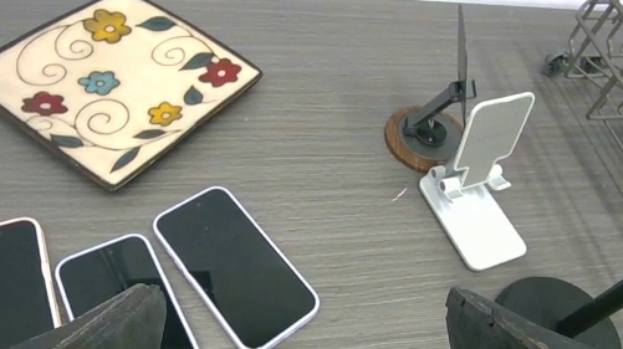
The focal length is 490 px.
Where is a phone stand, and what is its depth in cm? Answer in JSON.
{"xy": [461, 203], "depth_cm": 47.3}
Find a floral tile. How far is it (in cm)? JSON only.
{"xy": [113, 81], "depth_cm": 49.1}
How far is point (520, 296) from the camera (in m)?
0.421
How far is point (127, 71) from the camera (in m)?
0.501
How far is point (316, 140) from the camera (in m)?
0.500
